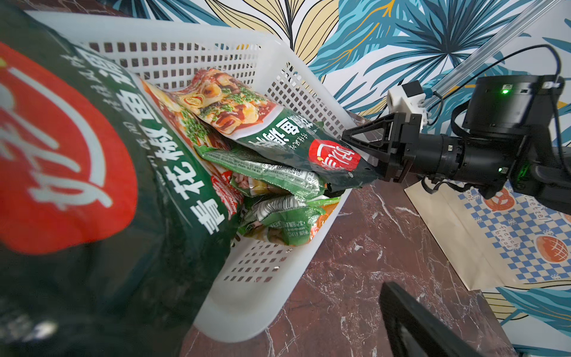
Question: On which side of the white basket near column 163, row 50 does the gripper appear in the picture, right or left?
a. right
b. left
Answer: a

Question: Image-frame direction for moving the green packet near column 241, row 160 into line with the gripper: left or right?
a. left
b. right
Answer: b

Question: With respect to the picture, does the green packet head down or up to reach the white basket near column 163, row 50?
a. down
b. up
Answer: b

